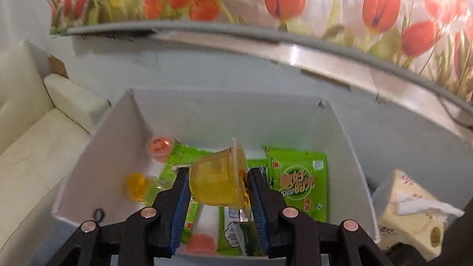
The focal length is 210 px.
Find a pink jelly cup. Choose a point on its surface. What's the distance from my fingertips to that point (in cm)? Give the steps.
Where the fingertips would meet: at (219, 177), depth ~ 12.9 cm
Pink jelly cup: at (160, 146), depth ~ 30.8 cm
Forward = object depth - fingertip depth = 30.8 - 12.9 = 17.9 cm
Right of the fingertips ~ -9.1 cm
Down from the fingertips ~ 0.3 cm
Total distance = sqrt(forward**2 + right**2 + down**2) = sqrt(17.9**2 + (-9.1)**2 + 0.3**2) = 20.1 cm
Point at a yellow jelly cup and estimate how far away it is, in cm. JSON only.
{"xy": [218, 180], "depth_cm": 10.4}
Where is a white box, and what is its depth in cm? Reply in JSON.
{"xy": [95, 155], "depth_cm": 20.1}
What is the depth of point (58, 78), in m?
0.822
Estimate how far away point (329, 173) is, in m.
0.228
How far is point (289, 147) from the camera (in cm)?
31.5
